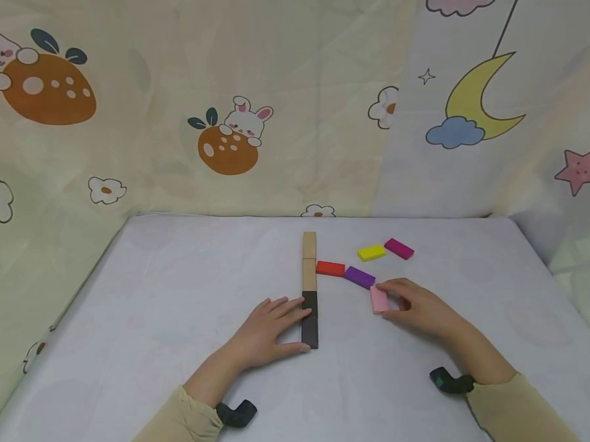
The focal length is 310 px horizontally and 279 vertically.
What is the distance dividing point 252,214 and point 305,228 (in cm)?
14.6

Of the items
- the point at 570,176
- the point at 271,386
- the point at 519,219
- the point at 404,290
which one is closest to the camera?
the point at 271,386

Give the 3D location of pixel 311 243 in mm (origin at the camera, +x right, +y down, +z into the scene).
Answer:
(37, 60, 716)

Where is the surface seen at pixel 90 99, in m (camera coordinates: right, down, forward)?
(-0.361, -0.239, 0.537)

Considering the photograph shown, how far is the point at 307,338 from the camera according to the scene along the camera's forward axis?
0.550m

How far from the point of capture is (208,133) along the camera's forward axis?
61.3 centimetres

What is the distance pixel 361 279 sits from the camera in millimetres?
642

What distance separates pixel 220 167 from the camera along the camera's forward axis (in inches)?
26.62

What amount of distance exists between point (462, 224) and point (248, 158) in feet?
1.847

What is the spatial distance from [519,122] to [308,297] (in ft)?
1.846

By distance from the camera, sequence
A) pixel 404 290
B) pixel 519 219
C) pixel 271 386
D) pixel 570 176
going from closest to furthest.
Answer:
pixel 271 386 < pixel 404 290 < pixel 570 176 < pixel 519 219

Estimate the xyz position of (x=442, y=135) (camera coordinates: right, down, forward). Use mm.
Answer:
(295, -190, 616)

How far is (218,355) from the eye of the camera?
49.5cm

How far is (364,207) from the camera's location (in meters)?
0.788

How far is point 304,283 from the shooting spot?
0.638m

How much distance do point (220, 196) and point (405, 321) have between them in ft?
1.661

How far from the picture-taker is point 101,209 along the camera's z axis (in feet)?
2.303

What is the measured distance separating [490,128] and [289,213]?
475 millimetres

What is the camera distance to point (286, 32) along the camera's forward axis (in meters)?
0.482

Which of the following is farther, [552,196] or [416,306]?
[552,196]

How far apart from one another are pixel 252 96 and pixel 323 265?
40.1 centimetres

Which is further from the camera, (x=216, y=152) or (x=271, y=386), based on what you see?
(x=216, y=152)

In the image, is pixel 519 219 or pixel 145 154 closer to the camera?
pixel 145 154
